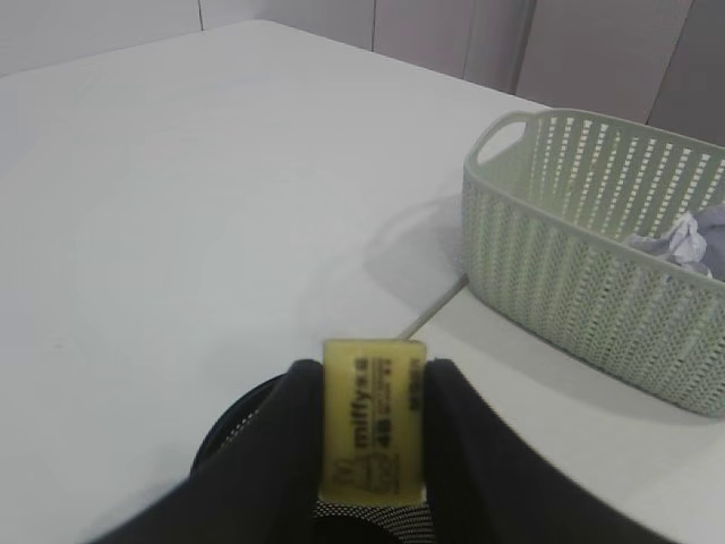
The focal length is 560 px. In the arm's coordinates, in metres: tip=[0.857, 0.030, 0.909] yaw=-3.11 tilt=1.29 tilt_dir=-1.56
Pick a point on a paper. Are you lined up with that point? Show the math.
Paper: pixel (684, 241)
Spot straight below the gripper: (374, 400)
Error right in the picture ≈ 0.179 m
Error up in the picture ≈ 0.175 m
Picture right, in the arm's axes = (cos(yaw), sin(yaw)) = (cos(-3.11), sin(-3.11)) = (-1.000, -0.032)
Picture up, in the arm's axes = (-sin(yaw), cos(yaw)) = (0.032, -1.000)
Move = error right · picture right + error up · picture up = 0.179 · (-1.000, -0.032) + 0.175 · (0.032, -1.000) = (-0.173, -0.181) m
New position = tip + move = (0.857, 0.030) + (-0.173, -0.181) = (0.684, -0.151) m
Length of the move = √((-0.173)² + (-0.181)²) = 0.250 m
Lined up (within 0.02 m)? 0.250 ≥ 0.02, so no
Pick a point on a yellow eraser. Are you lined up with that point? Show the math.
Yellow eraser: pixel (374, 436)
Spot straight below the gripper: (374, 400)
Error right in the picture ≈ 0.000 m
Error up in the picture ≈ -0.011 m
Picture right, in the arm's axes = (cos(yaw), sin(yaw)) = (cos(-3.11), sin(-3.11)) = (-1.000, -0.032)
Picture up, in the arm's axes = (-sin(yaw), cos(yaw)) = (0.032, -1.000)
Move = error right · picture right + error up · picture up = 0.000 · (-1.000, -0.032) + (-0.011) · (0.032, -1.000) = (0.000, 0.011) m
New position = tip + move = (0.857, 0.030) + (0.000, 0.011) = (0.857, 0.041) m
Length of the move = √(0.000² + 0.011²) = 0.011 m
Lined up (within 0.02 m)? 0.011 < 0.02, so yes
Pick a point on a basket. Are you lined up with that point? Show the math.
Basket: pixel (588, 273)
Spot straight below the gripper: (374, 400)
Error right in the picture ≈ 0.121 m
Error up in the picture ≈ 0.152 m
Picture right, in the arm's axes = (cos(yaw), sin(yaw)) = (cos(-3.11), sin(-3.11)) = (-1.000, -0.032)
Picture up, in the arm's axes = (-sin(yaw), cos(yaw)) = (0.032, -1.000)
Move = error right · picture right + error up · picture up = 0.121 · (-1.000, -0.032) + 0.152 · (0.032, -1.000) = (-0.116, -0.156) m
New position = tip + move = (0.857, 0.030) + (-0.116, -0.156) = (0.741, -0.126) m
Length of the move = √((-0.116)² + (-0.156)²) = 0.194 m
Lined up (within 0.02 m)? 0.194 ≥ 0.02, so no
